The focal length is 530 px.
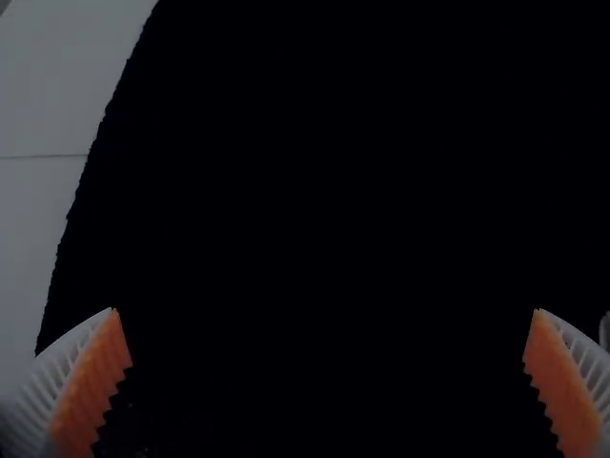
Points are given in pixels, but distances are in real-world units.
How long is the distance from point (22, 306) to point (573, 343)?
0.844 ft

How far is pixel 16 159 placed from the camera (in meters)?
0.275

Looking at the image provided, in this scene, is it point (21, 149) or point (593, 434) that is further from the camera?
point (21, 149)

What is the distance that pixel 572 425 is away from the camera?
0.271 ft

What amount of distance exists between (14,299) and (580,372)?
10.49 inches

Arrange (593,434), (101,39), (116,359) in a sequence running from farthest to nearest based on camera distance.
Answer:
(101,39)
(116,359)
(593,434)

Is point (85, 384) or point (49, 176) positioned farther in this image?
point (49, 176)

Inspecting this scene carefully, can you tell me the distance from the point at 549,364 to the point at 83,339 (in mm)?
99

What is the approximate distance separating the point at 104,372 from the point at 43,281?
0.173 metres

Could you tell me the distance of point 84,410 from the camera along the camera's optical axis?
8.9 centimetres

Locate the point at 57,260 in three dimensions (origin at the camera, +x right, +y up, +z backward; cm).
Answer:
(-14.6, -1.1, -24.3)

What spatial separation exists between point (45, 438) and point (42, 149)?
258 millimetres

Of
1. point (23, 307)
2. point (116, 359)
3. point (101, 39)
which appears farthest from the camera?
point (101, 39)

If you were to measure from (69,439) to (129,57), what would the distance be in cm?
28.5

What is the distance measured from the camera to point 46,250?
24.8 cm

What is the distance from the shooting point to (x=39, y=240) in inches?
9.86

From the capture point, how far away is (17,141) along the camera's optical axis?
28.1cm

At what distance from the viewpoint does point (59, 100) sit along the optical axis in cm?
29.5

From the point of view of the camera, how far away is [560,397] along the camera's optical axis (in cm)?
9.0

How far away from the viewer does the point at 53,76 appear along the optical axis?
1.003 feet

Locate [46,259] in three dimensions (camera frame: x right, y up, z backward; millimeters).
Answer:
(-156, -11, -246)

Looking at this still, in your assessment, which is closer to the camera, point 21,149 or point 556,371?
point 556,371

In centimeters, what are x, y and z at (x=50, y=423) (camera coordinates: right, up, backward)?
(-5.3, -3.4, -7.8)
